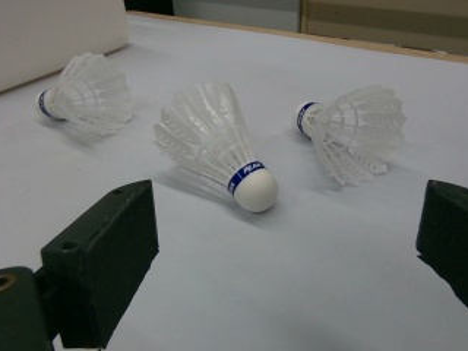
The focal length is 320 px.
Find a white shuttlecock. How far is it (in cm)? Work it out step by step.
Location: (201, 138)
Opposite edges: (182, 92), (232, 196)
Size in the image = √((232 − 182)² + (196 − 92)²) = 115 px
Real size ≈ 6.8 cm
Depth = focal length × real size ÷ size in the image = 320 × 6.8 ÷ 115 = 18.9 cm
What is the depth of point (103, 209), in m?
0.076
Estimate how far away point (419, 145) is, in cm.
23.5
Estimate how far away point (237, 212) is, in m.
0.188
